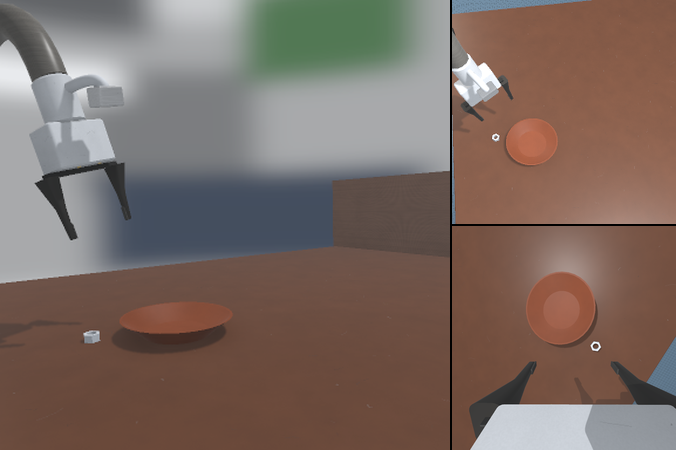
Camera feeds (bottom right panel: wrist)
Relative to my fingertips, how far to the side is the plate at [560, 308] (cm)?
2.0 cm left
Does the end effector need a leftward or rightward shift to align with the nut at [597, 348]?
right
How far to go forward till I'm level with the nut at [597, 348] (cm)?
12.3 cm
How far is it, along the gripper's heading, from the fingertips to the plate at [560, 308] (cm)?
16.4 cm
